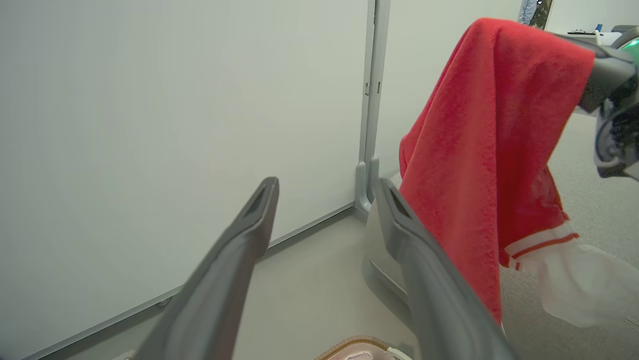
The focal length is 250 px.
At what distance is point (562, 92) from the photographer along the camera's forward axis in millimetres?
130

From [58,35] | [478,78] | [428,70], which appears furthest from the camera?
[428,70]

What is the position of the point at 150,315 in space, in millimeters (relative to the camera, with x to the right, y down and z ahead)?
(-435, 370, 597)

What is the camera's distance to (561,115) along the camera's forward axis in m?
0.133

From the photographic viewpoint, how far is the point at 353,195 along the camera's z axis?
893mm

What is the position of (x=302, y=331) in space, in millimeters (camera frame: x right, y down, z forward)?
(-41, 386, 572)

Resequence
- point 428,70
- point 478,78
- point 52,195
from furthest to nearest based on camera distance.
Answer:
point 428,70 > point 52,195 > point 478,78

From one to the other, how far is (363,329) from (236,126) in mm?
566

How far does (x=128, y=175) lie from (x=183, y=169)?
0.098 m

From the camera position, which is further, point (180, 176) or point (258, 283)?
point (258, 283)

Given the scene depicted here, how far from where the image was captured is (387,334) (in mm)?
565

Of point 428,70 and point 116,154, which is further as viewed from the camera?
point 428,70

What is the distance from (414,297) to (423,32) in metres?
0.882

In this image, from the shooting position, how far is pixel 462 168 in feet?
0.526

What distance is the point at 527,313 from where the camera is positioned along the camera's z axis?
1.122 feet

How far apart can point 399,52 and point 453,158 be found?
2.252 feet

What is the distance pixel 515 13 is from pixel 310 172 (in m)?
1.165

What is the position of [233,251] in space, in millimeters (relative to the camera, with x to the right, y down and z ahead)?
(-25, 24, 71)

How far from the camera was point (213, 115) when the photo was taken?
501mm

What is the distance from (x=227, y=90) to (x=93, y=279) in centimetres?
48.7

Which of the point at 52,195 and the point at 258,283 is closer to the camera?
the point at 52,195

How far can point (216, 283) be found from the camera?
63 mm

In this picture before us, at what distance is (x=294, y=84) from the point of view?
1.908 ft
